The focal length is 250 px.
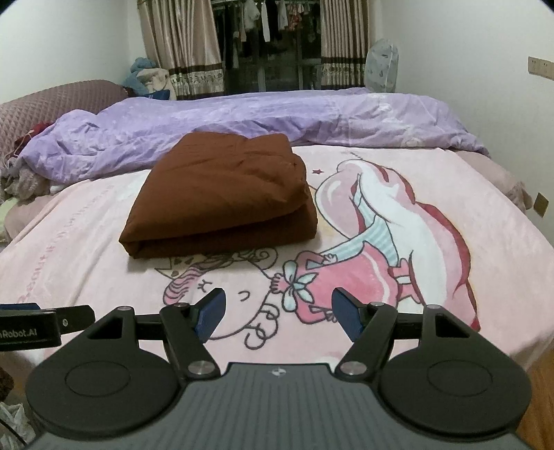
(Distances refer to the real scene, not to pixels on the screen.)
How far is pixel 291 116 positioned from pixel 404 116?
44.2cm

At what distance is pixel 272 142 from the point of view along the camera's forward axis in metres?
0.455

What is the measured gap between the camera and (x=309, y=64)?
3.098m

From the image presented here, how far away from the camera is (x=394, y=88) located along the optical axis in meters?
2.203

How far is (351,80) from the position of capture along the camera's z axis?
2.362 m

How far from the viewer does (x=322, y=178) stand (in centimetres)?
54.3

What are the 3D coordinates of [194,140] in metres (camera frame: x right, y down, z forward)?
(-0.179, -0.192, 0.506)

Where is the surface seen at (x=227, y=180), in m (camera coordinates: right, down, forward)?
(-0.069, -0.067, 0.339)

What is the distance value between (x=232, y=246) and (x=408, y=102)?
3.203 ft

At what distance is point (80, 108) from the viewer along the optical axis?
1300 mm

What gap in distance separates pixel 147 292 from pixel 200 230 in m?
0.111

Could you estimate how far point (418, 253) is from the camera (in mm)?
336

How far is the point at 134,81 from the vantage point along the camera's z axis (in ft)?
6.914

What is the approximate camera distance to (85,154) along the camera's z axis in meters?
0.795

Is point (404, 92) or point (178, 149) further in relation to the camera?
point (404, 92)

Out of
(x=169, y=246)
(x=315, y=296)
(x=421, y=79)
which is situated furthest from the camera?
(x=421, y=79)

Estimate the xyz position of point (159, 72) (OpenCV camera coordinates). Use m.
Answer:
(-1.289, -1.705, 2.184)

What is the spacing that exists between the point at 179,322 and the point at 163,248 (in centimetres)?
29.5

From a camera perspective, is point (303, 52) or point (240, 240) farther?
point (303, 52)

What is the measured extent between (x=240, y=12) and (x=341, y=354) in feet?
11.871

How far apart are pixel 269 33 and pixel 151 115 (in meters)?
2.141

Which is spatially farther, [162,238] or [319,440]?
[162,238]

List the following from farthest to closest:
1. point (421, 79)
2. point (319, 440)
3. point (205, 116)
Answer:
point (421, 79) → point (205, 116) → point (319, 440)
